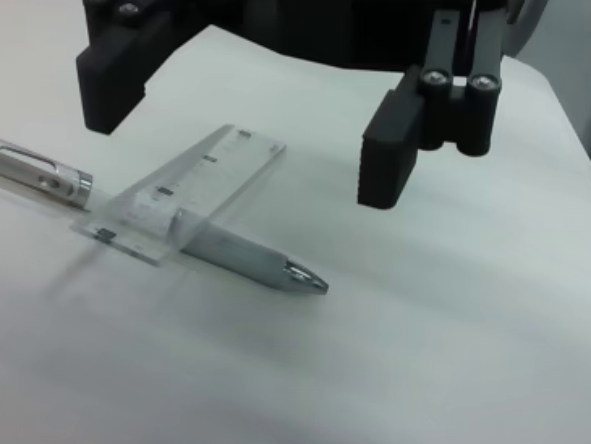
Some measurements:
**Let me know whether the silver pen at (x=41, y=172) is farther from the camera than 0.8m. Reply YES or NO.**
NO.

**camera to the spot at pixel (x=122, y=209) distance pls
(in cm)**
I'd estimate 33.6cm.

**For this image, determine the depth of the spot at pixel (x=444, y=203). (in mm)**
Roughly 445mm from the viewpoint.

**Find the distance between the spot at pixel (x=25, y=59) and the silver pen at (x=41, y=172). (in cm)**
roughly 12.0cm

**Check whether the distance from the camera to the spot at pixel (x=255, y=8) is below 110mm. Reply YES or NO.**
NO.

